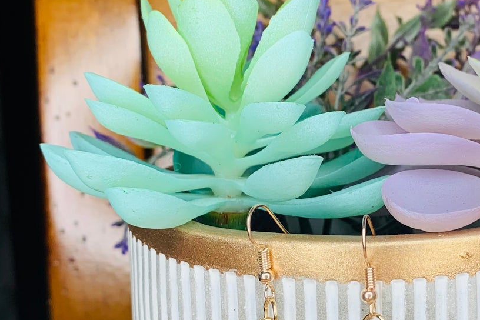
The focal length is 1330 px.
the mint green succulent at (225, 119) camera range: 30.9 centimeters.
